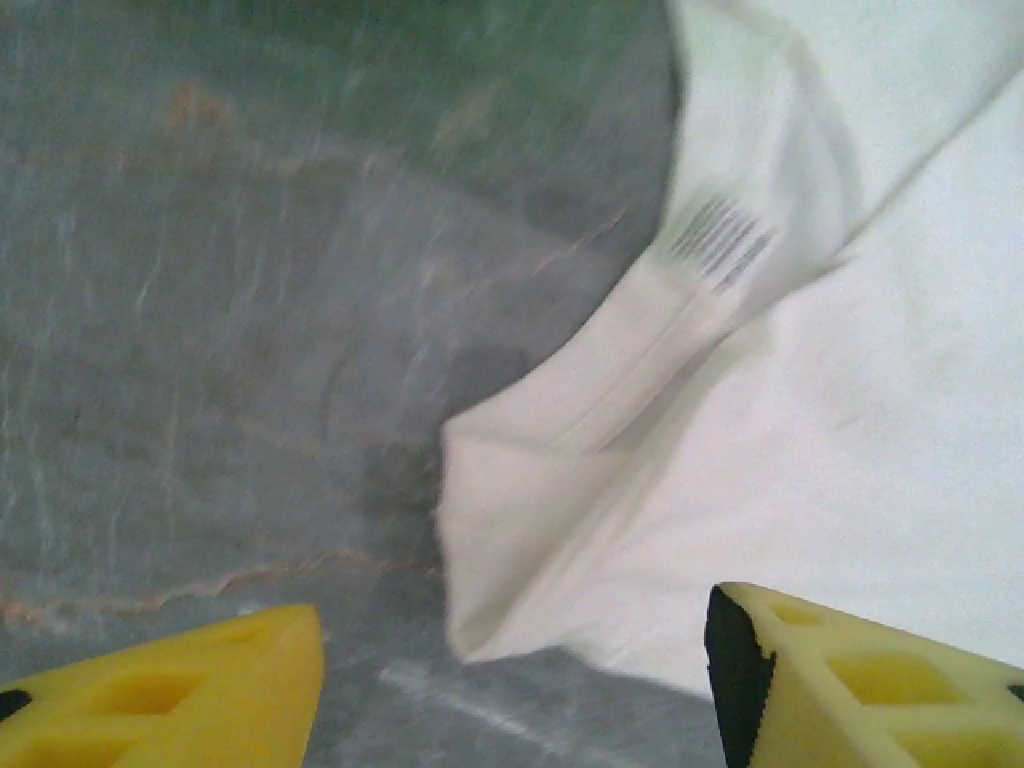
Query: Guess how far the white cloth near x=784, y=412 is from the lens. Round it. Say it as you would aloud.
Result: eighteen centimetres
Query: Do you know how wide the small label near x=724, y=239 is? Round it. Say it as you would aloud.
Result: two centimetres
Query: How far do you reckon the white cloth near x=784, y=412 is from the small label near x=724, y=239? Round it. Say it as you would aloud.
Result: five centimetres
